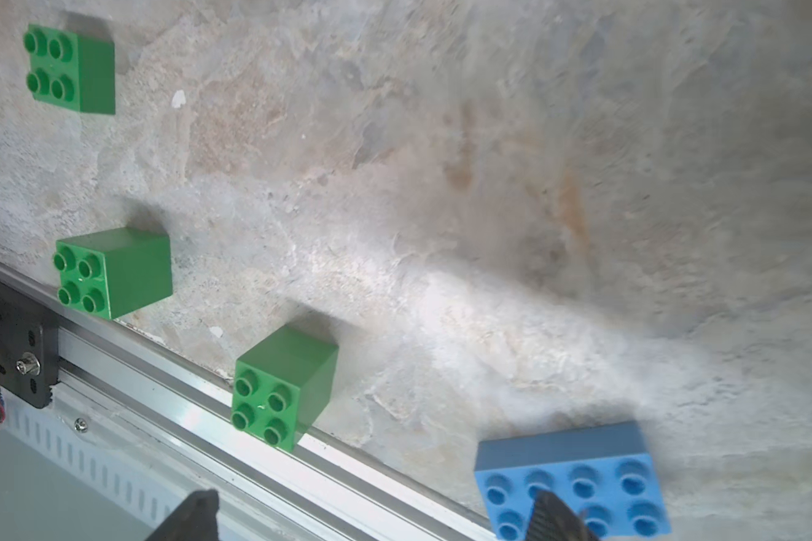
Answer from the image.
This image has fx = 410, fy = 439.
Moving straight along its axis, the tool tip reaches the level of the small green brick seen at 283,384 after 7.1 cm.
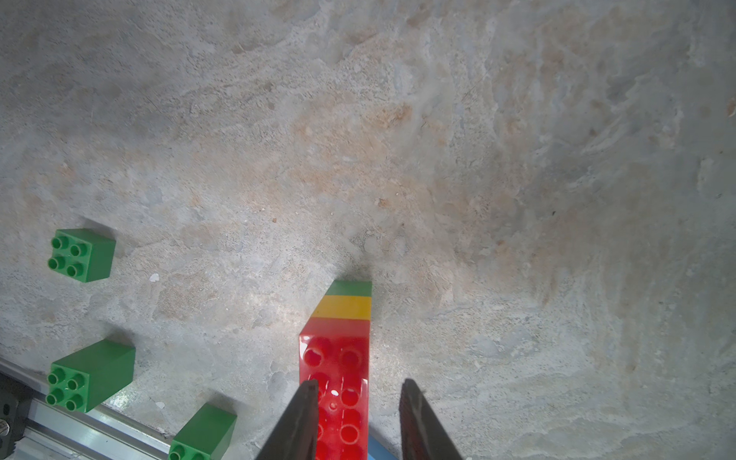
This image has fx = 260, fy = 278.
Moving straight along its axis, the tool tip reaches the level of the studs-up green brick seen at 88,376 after 7.1 cm.
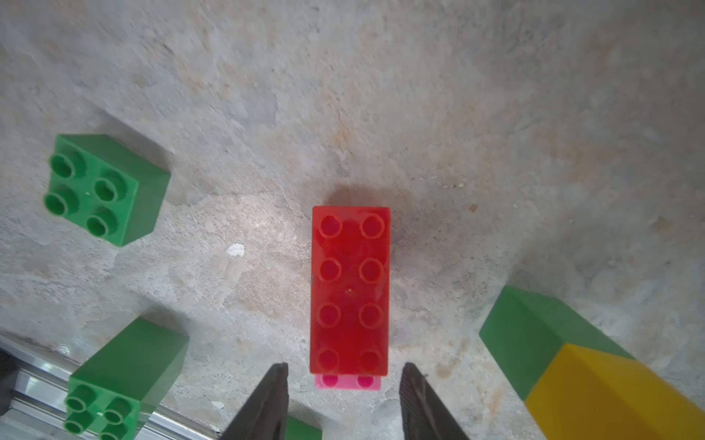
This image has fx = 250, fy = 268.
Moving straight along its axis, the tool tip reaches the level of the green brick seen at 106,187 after 3.5 cm.
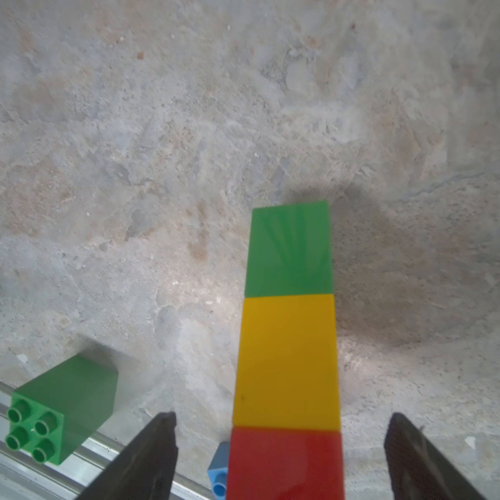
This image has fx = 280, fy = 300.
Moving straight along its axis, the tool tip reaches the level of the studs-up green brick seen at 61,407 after 3.6 cm.
